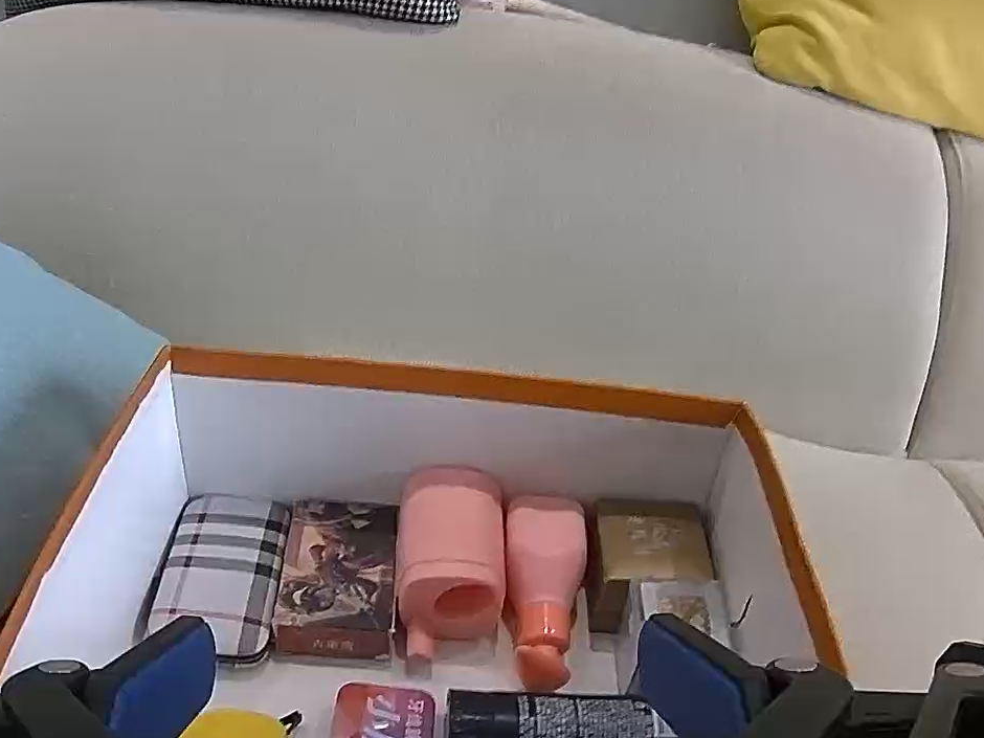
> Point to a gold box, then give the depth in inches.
column 648, row 542, 15.6 inches
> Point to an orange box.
column 452, row 378
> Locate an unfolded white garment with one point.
not found
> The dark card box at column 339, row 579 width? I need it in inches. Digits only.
2.2
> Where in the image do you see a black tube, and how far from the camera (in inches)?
column 563, row 732, 11.8 inches
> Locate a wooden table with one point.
no wooden table in view
